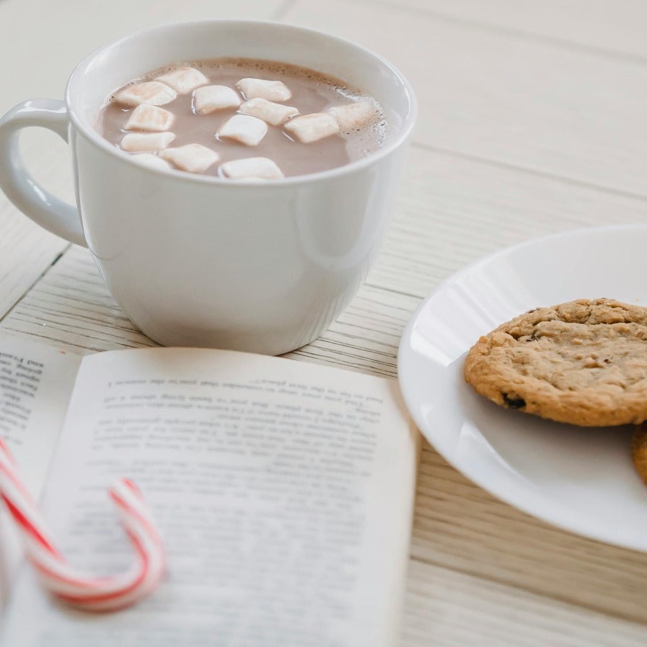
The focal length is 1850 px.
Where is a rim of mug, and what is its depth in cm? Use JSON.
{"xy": [212, 178], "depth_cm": 55.0}
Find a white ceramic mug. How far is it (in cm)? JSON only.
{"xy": [208, 218], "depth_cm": 55.6}
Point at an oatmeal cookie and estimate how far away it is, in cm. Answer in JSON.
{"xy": [597, 364], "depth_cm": 56.1}
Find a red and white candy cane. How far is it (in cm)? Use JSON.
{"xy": [30, 513], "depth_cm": 51.7}
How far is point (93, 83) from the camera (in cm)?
60.0
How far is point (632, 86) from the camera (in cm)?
80.7
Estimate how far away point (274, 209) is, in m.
0.56
